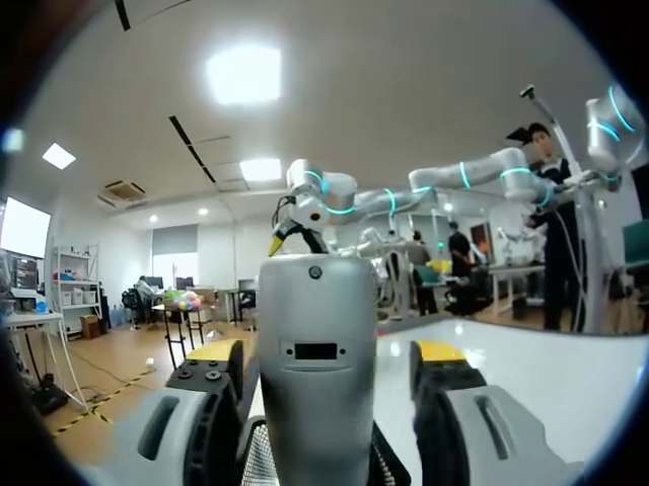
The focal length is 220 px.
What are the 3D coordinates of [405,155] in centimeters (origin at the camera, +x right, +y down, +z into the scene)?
(117.2, -148.0, 296.4)

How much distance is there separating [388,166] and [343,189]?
3129mm

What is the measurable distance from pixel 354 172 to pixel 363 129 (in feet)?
3.875

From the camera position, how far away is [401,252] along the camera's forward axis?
2.114 meters

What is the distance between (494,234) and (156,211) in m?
7.272

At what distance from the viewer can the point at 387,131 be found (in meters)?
2.371

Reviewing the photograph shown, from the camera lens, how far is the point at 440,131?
7.467 feet

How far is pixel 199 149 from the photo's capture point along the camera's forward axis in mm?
2161

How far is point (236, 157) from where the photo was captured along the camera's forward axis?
8.511ft

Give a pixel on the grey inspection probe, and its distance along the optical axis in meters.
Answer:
[316,376], 0.067 meters

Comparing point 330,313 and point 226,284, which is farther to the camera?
point 226,284

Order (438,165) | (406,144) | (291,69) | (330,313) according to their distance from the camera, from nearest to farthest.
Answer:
(330,313) → (291,69) → (406,144) → (438,165)

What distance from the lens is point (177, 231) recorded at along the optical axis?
4350 mm

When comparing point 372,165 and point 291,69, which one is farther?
point 372,165

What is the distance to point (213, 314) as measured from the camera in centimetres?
416.1

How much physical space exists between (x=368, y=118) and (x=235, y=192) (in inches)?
105.26

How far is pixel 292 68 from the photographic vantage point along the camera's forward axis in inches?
51.91

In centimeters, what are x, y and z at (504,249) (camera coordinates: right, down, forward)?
(297.9, -1.5, 277.4)
